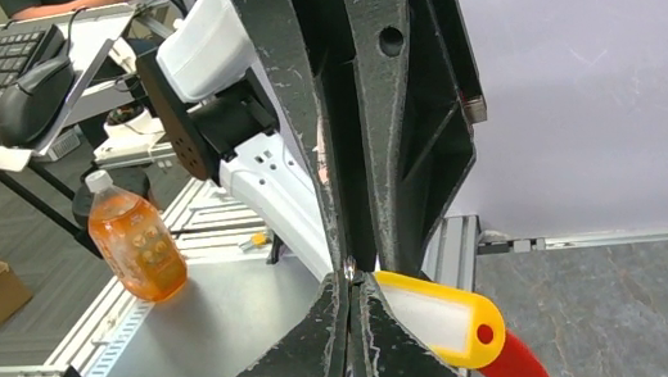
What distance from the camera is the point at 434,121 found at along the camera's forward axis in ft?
0.638

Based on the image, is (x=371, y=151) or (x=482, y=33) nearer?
(x=371, y=151)

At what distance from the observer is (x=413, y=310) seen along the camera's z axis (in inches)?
5.79

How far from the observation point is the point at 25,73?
577mm

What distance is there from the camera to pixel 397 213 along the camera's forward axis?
0.551 feet

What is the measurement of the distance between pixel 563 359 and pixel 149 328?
54.0 centimetres

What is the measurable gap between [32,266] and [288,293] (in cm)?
254.2

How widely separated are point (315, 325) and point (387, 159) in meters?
0.076

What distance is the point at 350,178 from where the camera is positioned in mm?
177

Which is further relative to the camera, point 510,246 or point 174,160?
point 174,160

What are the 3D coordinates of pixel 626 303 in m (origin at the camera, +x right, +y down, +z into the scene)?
(0.315, 0.123, 0.576)

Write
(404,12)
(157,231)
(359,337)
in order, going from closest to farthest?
1. (359,337)
2. (404,12)
3. (157,231)

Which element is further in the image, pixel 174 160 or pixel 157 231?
pixel 174 160

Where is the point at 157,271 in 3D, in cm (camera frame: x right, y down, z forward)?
(-25.0, 11.8, 79.4)

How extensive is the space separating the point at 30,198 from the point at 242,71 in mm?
1547

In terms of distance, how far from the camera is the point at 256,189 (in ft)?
1.647

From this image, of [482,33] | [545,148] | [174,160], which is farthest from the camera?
[174,160]

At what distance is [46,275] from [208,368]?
7.852ft

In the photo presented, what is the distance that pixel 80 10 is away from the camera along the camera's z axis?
0.611 metres

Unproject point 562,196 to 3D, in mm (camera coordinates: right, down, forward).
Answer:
(306, 11, 730)

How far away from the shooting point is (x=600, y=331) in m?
0.554

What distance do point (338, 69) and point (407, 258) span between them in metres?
0.065

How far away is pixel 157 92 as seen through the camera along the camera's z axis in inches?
19.87
